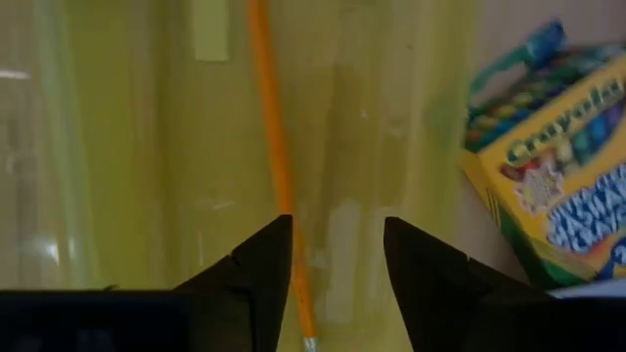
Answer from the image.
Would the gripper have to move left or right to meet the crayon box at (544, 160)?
right

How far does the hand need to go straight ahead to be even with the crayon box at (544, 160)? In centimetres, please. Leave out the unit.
2.9

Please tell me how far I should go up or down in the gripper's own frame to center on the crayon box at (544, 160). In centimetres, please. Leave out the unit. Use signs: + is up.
1.8

